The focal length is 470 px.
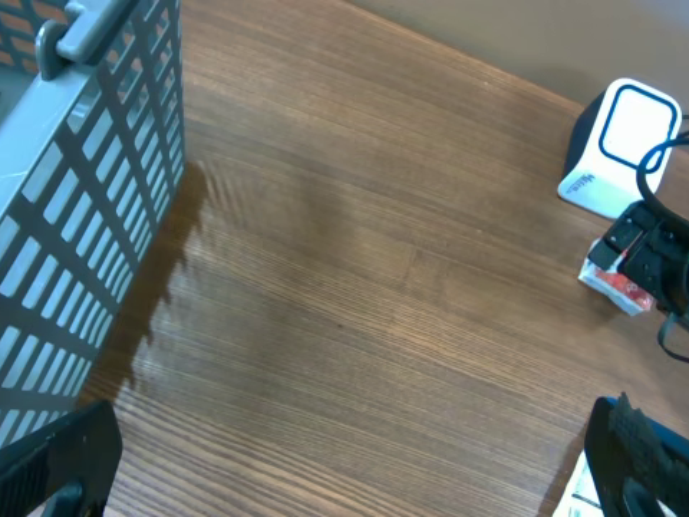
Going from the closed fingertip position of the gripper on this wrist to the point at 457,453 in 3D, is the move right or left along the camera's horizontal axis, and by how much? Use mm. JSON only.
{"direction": "right", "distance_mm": 99}

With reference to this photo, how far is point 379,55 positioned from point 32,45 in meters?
0.350

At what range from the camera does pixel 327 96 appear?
1.708ft

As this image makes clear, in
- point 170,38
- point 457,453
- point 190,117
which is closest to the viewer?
point 170,38

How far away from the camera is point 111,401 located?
38.1cm

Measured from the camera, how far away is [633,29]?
1.627ft

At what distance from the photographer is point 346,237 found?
0.466m

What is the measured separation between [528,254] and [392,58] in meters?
0.282

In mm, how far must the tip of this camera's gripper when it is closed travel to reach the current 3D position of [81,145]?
194

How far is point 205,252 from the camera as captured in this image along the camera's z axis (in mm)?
437

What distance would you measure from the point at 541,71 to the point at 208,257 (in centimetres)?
46.2

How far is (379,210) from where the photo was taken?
1.583ft

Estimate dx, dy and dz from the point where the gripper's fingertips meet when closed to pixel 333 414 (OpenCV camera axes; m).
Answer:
(-0.011, 0.102, 0.310)

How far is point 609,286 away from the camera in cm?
46.9

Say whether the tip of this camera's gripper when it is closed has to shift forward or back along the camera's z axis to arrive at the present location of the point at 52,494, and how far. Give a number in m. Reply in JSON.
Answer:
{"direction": "back", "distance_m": 0.018}

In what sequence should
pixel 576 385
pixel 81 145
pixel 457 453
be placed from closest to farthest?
1. pixel 81 145
2. pixel 457 453
3. pixel 576 385

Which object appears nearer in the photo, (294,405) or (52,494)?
(52,494)

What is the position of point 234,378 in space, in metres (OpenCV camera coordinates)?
(-0.094, 0.103, 0.403)

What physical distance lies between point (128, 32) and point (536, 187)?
442mm

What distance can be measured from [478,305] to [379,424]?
0.154 meters

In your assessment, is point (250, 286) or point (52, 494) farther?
point (250, 286)

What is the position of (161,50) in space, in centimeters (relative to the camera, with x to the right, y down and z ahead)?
(-10.7, -12.2, 27.4)

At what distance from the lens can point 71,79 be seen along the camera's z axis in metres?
0.170

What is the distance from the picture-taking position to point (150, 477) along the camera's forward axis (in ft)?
1.203

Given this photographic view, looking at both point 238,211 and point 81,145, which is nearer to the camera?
point 81,145

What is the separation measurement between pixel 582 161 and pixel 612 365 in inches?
8.41

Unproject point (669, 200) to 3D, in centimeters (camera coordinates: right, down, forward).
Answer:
(39.7, -7.1, 55.4)
